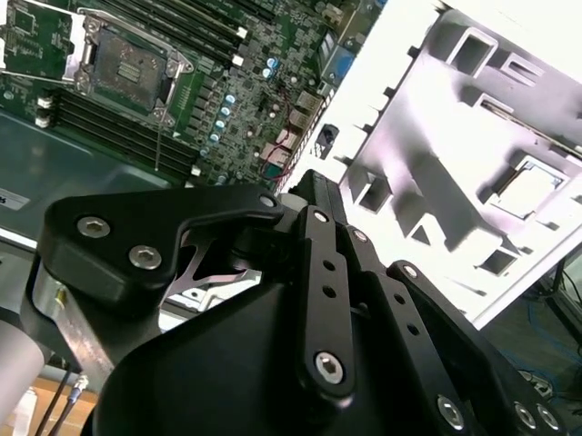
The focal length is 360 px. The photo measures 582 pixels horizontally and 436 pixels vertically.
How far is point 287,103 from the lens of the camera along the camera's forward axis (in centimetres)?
33.0

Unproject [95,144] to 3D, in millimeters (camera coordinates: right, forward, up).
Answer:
(-196, 359, 71)

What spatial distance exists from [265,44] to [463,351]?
287 mm

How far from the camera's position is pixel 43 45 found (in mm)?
314

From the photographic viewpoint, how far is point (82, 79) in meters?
0.323

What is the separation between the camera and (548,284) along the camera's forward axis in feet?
3.762

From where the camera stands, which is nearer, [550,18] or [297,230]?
[297,230]

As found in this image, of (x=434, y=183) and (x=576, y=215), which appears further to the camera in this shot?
(x=576, y=215)

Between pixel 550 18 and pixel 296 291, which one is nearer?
pixel 296 291

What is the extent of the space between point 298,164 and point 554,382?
2.335 meters

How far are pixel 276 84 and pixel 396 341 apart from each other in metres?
0.285

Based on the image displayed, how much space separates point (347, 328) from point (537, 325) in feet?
6.492

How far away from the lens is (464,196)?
0.967 feet

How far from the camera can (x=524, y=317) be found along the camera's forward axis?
1606 mm

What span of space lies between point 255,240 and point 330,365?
5.2cm

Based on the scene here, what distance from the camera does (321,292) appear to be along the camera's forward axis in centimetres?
8.4

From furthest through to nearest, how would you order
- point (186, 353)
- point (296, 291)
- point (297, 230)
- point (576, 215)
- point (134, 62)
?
1. point (576, 215)
2. point (134, 62)
3. point (297, 230)
4. point (296, 291)
5. point (186, 353)

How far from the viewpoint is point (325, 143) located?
0.195m

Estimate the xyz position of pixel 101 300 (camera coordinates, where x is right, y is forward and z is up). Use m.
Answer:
(-0.038, 0.073, -0.017)

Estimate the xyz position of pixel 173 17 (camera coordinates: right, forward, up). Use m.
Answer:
(-0.097, 0.297, 0.165)

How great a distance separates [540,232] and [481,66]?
9.45 inches

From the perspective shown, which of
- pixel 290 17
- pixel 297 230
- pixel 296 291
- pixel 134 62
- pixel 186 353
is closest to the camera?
pixel 186 353

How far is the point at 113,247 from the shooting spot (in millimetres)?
75
